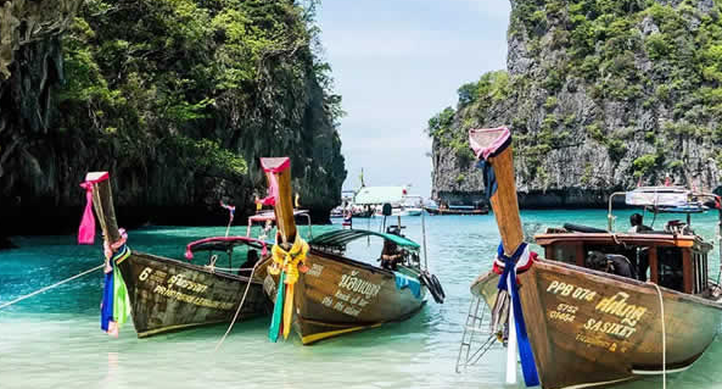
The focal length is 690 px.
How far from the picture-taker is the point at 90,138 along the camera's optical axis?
2664cm

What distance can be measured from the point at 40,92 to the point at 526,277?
61.0 ft

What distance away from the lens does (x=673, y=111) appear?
230ft

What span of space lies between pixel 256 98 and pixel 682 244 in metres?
30.9

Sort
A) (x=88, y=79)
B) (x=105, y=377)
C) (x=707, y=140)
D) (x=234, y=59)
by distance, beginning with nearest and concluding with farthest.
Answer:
1. (x=105, y=377)
2. (x=88, y=79)
3. (x=234, y=59)
4. (x=707, y=140)

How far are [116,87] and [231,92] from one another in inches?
319

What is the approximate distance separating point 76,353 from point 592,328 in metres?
6.11

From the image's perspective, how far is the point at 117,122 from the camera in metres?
25.7

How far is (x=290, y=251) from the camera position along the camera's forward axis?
313 inches

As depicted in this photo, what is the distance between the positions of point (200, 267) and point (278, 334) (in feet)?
5.43

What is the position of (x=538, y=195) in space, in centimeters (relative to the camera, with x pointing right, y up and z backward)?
(1964, -12, -7606)

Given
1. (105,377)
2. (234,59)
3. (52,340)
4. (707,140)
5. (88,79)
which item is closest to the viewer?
(105,377)

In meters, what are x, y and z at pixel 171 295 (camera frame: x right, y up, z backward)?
(-2.54, -1.35, -9.33)

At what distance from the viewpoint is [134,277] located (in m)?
8.85

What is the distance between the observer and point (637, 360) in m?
6.38

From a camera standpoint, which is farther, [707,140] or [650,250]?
[707,140]

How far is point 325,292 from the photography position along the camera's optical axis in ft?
29.1

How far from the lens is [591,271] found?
6007mm

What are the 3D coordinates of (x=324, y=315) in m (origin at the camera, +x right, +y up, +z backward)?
(-0.47, -1.56, -9.00)

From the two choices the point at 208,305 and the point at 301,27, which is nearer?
the point at 208,305

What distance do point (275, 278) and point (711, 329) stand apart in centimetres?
526

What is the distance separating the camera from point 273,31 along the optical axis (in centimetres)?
3756

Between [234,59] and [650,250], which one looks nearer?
[650,250]
